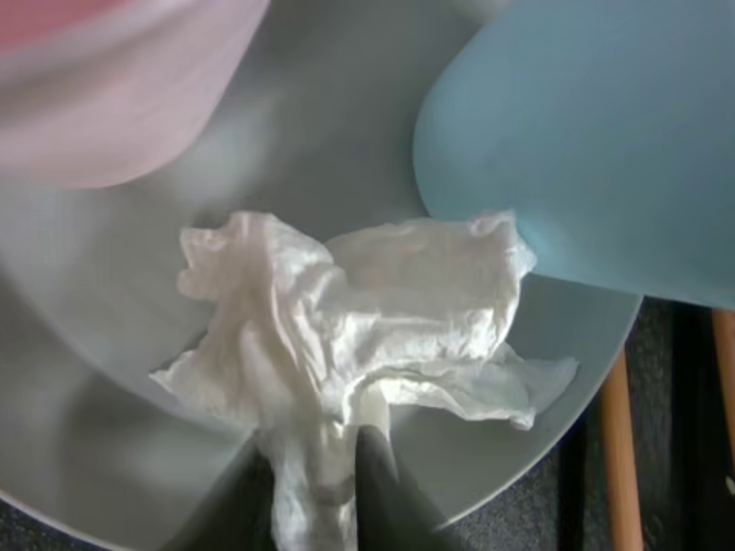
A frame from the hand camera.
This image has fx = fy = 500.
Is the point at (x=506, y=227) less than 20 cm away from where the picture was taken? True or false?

true

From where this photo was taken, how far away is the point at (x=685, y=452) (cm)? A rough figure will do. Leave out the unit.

17

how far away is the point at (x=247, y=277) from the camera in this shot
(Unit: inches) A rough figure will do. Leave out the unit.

4

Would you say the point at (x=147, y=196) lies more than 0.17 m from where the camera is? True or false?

false

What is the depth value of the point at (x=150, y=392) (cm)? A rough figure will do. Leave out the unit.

11

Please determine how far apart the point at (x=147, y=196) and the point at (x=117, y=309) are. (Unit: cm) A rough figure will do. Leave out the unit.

3

